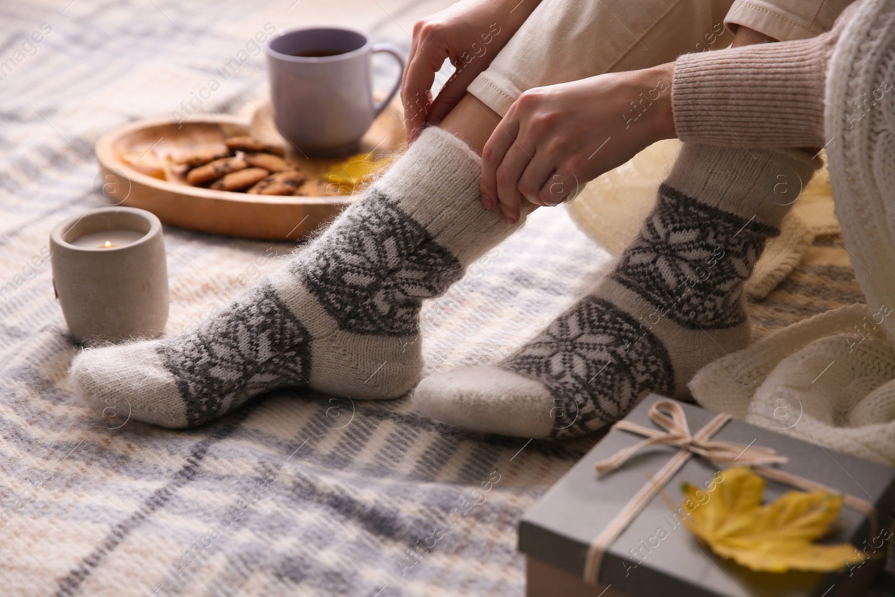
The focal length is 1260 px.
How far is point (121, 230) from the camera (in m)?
0.956
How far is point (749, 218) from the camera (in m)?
0.864
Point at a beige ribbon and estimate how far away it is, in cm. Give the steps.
Pixel: (692, 447)
Edge pixels: (598, 474), (869, 503)
Size in pixels = √((869 − 598)² + (503 − 474)²) = 273 px
Real size ≈ 15.3 cm
Depth = focal length × real size / size in pixels = 1260 × 15.3 / 273 = 70.6 cm
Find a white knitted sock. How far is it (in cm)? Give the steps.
Pixel: (318, 304)
Edge pixels: (99, 407), (493, 210)
Size in pixels = √((493 − 99)² + (407 − 210)²) = 441 px
Real size ≈ 30.9 cm
Depth = focal length × real size / size in pixels = 1260 × 30.9 / 441 = 88.3 cm
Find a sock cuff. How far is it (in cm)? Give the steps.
Pixel: (744, 179)
Edge pixels: (670, 174), (806, 184)
Size in pixels = √((806 − 670)² + (184 − 174)²) = 136 px
Real size ≈ 9.3 cm
Depth = focal length × real size / size in pixels = 1260 × 9.3 / 136 = 86.2 cm
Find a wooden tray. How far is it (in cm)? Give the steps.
Pixel: (225, 201)
Edge pixels: (98, 177), (402, 142)
Size in pixels = √((402 − 98)² + (177 − 142)²) = 306 px
Real size ≈ 28.0 cm
Depth = focal length × real size / size in pixels = 1260 × 28.0 / 306 = 115.3 cm
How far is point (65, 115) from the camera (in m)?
1.379
